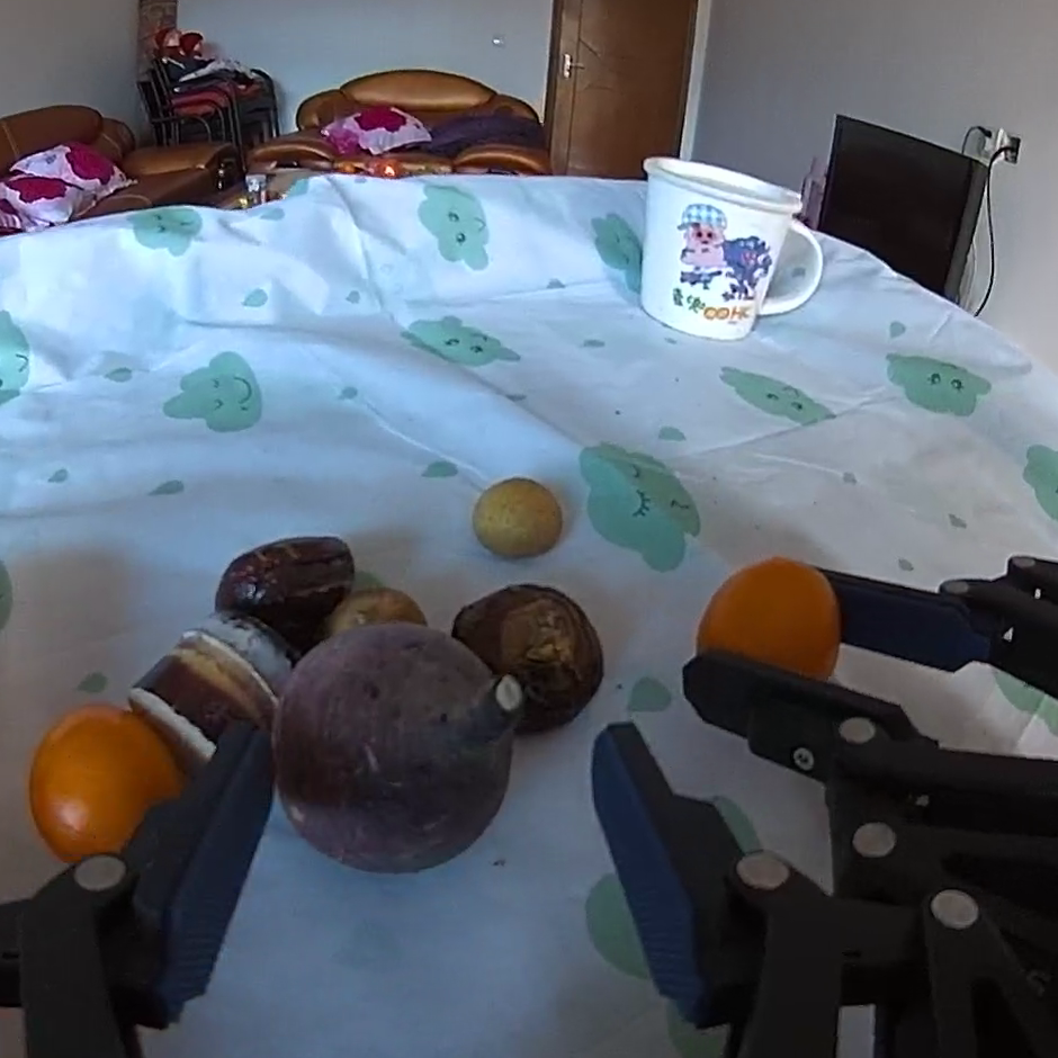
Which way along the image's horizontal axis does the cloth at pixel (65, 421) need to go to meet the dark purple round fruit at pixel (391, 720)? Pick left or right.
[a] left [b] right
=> [b]
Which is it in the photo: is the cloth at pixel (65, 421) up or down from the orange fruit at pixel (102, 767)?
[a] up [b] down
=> [a]
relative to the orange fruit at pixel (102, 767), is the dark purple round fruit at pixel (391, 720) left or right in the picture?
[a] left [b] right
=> [b]
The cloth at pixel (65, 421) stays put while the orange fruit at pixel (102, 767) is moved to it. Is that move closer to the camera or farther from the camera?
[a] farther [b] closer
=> [a]
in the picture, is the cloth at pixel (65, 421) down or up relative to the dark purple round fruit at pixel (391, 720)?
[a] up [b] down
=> [a]
